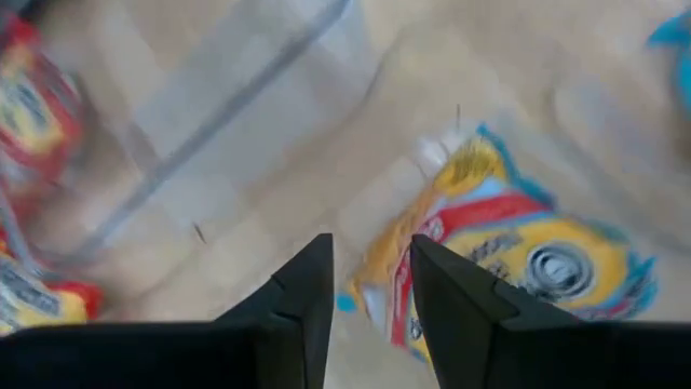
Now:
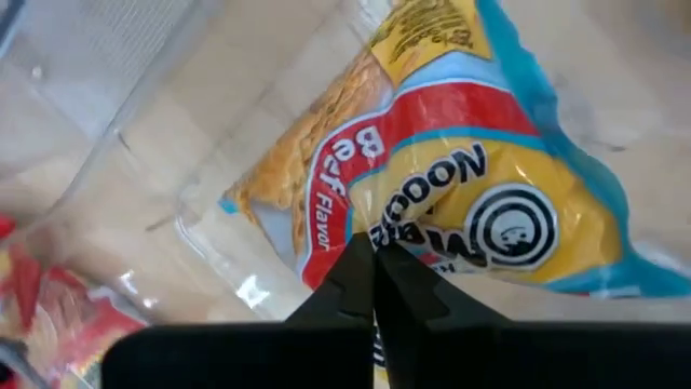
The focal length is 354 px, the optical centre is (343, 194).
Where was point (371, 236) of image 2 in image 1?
moved
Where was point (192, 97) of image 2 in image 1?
[271, 213]
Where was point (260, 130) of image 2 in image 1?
hidden
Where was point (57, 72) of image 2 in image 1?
[171, 183]
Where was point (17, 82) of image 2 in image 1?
[140, 187]
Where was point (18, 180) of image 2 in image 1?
[114, 262]
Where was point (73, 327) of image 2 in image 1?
out of view
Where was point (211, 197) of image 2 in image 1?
hidden
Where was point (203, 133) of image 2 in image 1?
[274, 242]
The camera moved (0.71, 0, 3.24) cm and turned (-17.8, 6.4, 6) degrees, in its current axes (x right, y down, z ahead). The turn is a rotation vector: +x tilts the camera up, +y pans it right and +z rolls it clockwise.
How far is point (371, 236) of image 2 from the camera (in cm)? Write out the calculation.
Match in image 1: it moved, so can't triangulate
Depth ≈ 9.6 cm
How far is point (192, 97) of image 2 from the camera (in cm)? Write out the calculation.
Match in image 1: (271, 213)
Lens distortion: small
Corrected for the turn = (271, 213) rotated by (17.8, -6.4, -6) degrees = (222, 110)
Parallax in x = 222 - 192 = 30 px
Pixels from centre = 222 - 343 = -121 px
Depth = (focal length × move right - pixels from centre × move ahead) / parallax = (354 × 0.71 - (-121) × 3.24) / 30 = (251.34 - (-392.04)) / 30 = 643.38 / 30 = 21.4 cm
